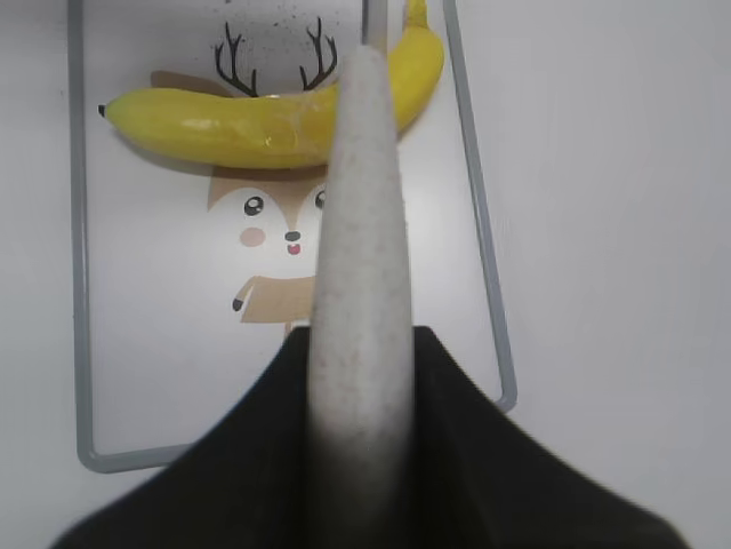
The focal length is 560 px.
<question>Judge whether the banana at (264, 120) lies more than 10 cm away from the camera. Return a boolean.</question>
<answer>True</answer>
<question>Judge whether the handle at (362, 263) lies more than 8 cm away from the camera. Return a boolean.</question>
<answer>True</answer>
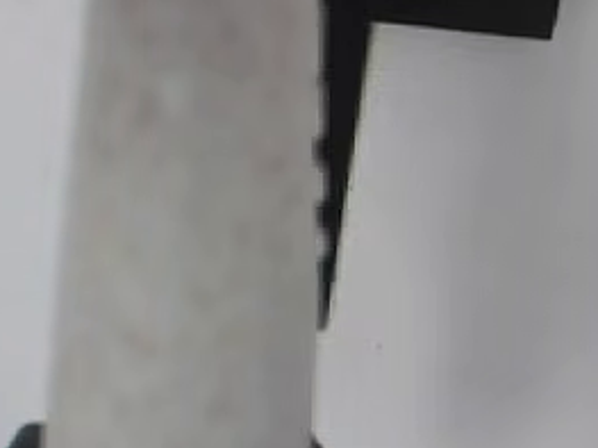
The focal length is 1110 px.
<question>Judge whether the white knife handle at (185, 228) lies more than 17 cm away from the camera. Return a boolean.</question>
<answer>False</answer>
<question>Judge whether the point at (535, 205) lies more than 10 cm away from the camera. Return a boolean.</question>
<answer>True</answer>
